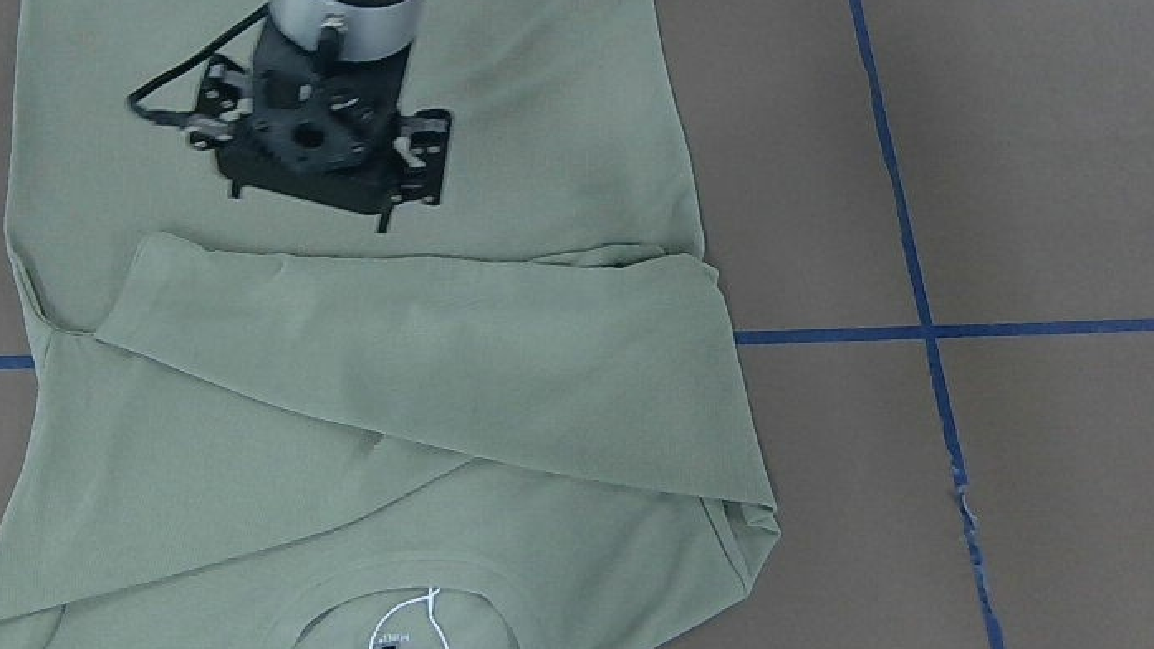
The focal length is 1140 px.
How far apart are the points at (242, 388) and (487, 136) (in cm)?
27.2
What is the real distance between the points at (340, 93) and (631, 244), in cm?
37.5
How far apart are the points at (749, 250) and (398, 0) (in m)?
0.447
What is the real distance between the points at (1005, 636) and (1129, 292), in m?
0.292
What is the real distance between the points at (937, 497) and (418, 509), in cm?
36.7
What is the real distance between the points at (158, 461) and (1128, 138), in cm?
80.1
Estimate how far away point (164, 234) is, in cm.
83.9
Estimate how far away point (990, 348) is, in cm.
85.3
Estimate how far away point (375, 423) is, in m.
0.793
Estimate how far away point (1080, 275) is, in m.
0.884
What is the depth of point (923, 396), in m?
0.841
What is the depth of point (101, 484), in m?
0.780
